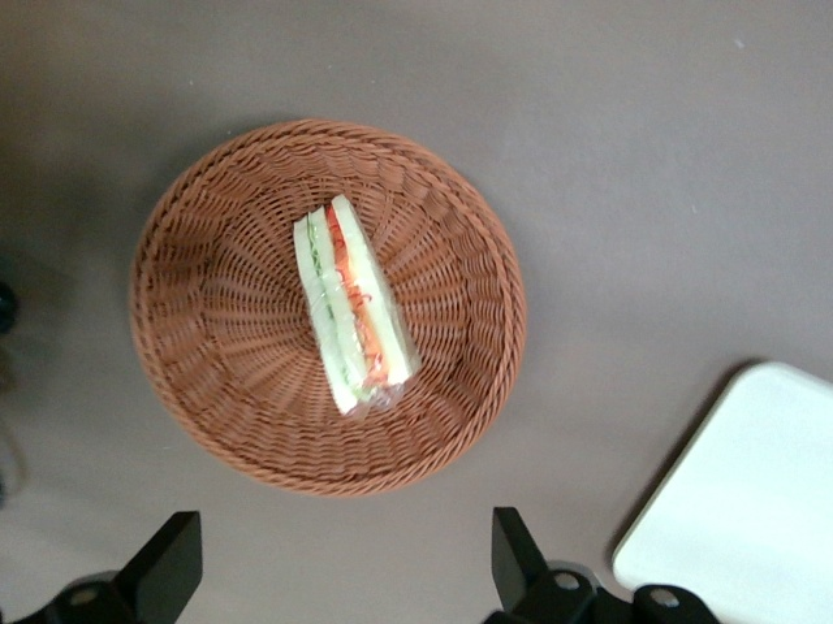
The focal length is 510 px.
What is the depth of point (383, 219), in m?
0.39
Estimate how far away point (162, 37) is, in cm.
36.1
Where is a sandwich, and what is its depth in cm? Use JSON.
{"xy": [350, 304], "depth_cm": 32.5}
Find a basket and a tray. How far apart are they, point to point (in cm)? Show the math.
Basket: at (210, 377), depth ≈ 41.9 cm
Tray: at (743, 499), depth ≈ 48.8 cm
Gap across the image ≈ 50.6 cm
Depth gap = 48.8 − 41.9 = 6.9 cm
Straight-line distance = √(gap across the image² + depth gap²) = √(50.6² + 6.9²) = 51.1 cm
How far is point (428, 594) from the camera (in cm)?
52.4
